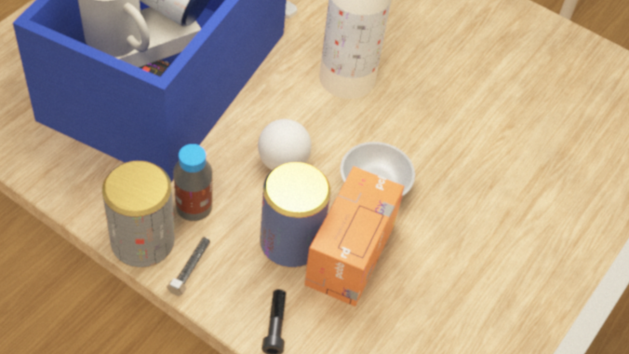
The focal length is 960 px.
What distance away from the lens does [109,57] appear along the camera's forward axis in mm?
1046

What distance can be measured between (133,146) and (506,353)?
492mm

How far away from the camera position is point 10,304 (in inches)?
68.57

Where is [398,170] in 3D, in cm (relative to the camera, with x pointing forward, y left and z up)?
(118.9, -10.4, 0.7)

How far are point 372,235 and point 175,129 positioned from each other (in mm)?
260

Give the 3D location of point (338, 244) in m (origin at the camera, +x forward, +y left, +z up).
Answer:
(1.031, -0.026, -0.073)

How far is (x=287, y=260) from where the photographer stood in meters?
1.084

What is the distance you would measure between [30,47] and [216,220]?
0.959 feet

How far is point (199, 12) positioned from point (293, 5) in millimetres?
219

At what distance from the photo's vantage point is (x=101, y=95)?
3.571 ft

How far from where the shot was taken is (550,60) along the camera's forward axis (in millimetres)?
1342

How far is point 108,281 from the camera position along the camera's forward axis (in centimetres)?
178.7

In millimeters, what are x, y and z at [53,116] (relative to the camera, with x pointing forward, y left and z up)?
(1172, 323, 74)

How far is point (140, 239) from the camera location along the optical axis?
3.394 feet

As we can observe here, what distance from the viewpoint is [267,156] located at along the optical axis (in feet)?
3.756

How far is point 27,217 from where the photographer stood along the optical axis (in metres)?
1.859
